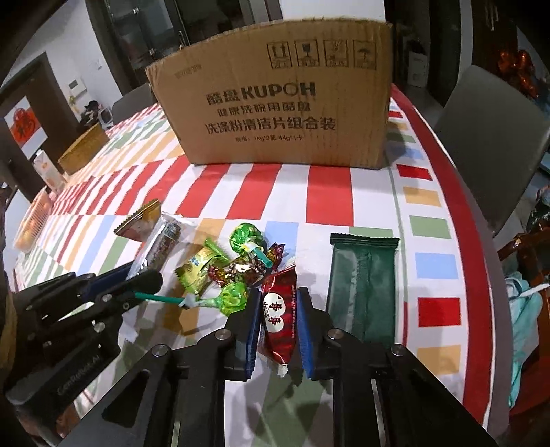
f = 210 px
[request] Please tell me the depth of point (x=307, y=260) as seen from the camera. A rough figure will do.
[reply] 16 cm
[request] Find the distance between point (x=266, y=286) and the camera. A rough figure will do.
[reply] 11 cm
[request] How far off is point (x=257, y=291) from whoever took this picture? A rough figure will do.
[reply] 11 cm
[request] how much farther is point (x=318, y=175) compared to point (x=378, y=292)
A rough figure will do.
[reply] 8 cm
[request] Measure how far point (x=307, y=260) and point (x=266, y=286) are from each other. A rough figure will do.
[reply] 5 cm
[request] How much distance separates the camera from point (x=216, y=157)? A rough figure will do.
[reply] 23 cm
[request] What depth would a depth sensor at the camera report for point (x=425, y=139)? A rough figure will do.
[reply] 22 cm
